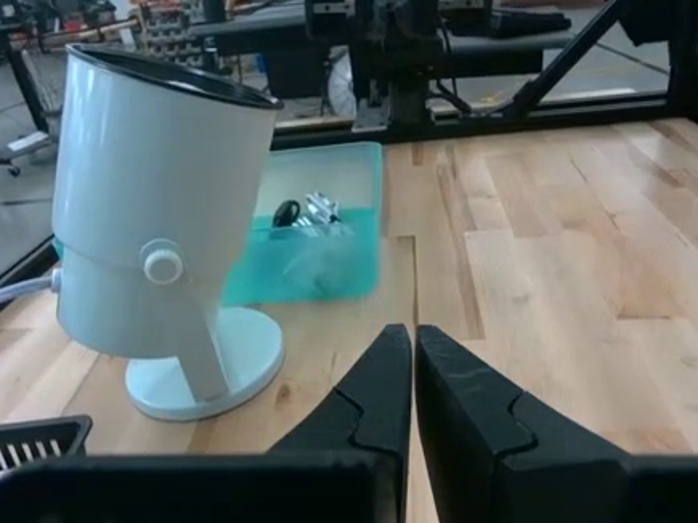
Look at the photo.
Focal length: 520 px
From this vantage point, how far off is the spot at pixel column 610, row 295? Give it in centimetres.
Approximately 39.6 centimetres.
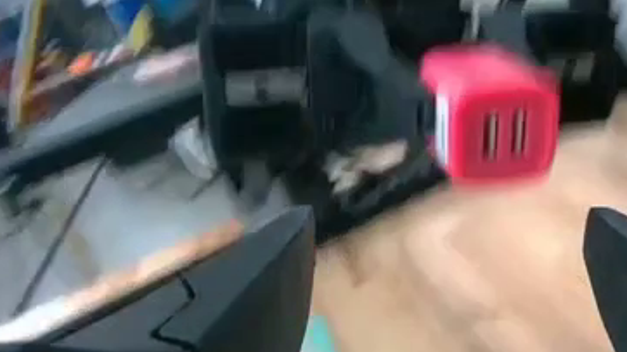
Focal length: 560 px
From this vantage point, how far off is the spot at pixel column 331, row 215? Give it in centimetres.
Approximately 57.6 centimetres.
